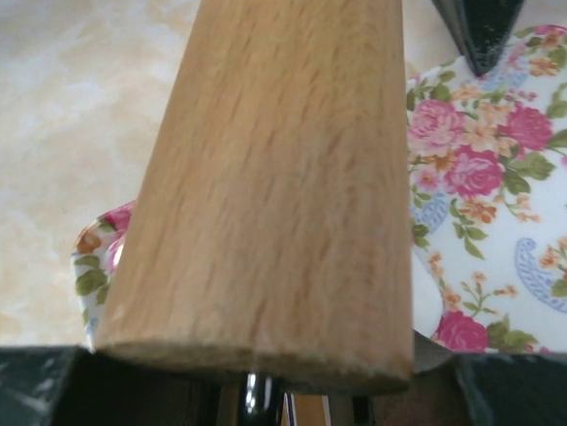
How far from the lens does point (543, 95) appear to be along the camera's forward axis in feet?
0.749

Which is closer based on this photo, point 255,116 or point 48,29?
point 255,116

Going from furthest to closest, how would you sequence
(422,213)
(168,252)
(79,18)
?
(79,18) > (422,213) > (168,252)

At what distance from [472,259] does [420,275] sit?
1.11 inches

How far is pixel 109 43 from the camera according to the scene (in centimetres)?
28.3

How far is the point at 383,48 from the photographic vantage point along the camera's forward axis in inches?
3.55

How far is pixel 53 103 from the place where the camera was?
10.73 inches

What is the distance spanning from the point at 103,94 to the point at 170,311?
0.252 metres

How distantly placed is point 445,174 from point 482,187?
2.0 cm

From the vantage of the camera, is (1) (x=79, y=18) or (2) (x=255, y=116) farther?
(1) (x=79, y=18)

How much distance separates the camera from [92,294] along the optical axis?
8.41 inches

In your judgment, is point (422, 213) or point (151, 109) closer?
point (422, 213)

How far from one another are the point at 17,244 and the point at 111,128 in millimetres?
86

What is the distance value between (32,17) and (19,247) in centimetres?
16.9

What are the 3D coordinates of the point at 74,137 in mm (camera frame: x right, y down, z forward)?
(-129, -47, 263)

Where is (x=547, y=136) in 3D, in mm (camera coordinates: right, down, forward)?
(145, -42, 223)

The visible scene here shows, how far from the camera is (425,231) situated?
0.216m

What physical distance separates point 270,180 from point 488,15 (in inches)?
7.62

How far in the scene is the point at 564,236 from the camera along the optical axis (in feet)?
0.680

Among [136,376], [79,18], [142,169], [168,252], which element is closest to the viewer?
[136,376]

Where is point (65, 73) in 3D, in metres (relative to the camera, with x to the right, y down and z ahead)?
(-0.144, -0.092, 0.280)

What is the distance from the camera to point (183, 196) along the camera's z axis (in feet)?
0.220

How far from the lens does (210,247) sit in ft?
0.199
